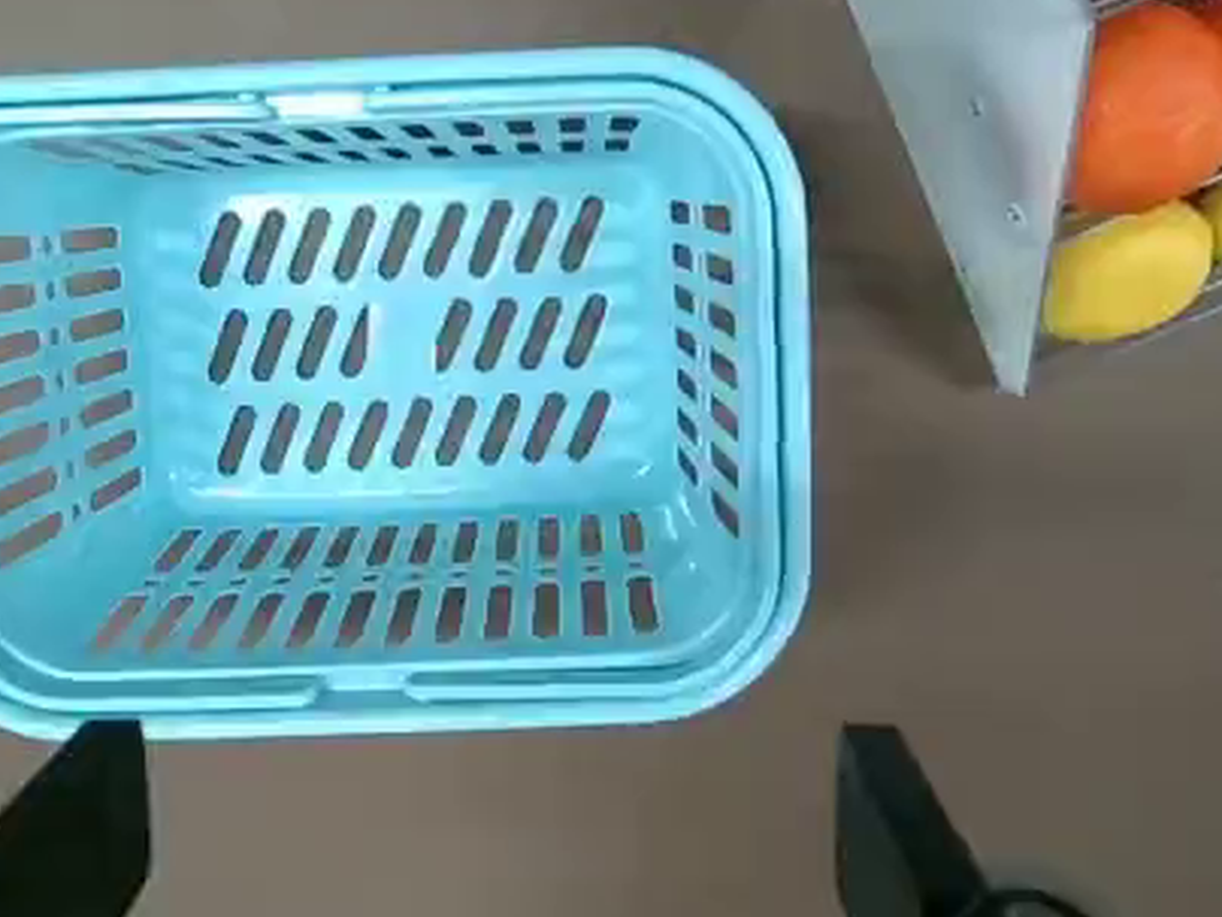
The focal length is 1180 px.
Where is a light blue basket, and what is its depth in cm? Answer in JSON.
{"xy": [319, 397], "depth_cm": 58.1}
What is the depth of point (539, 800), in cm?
61.2
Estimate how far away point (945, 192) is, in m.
0.536
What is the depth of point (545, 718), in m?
0.412
